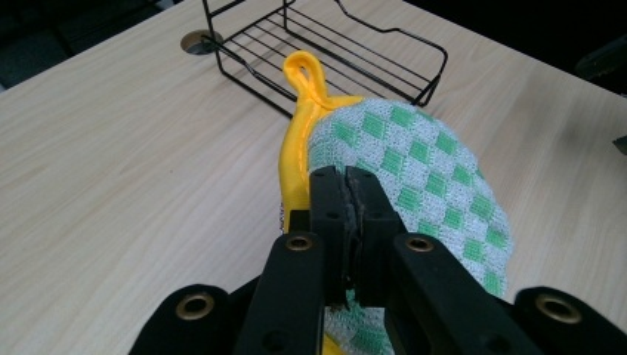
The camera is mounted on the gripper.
What depth does the camera see the surface at (73, 295) at in cm? No need to be exact. Say it as you would aloud.
Twenty-two centimetres

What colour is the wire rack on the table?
The wire rack is black.

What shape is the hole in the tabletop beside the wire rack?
Round

So how far away from us is the surface at (463, 73) in this picture in cm? No need to be exact. Say it as you would aloud.
Thirty-eight centimetres

Which would the camera see as farther away: the pot holder near (414, 166) or the surface at (590, 318)?
The pot holder near (414, 166)

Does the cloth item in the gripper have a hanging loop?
Yes, it has a loop at one end.

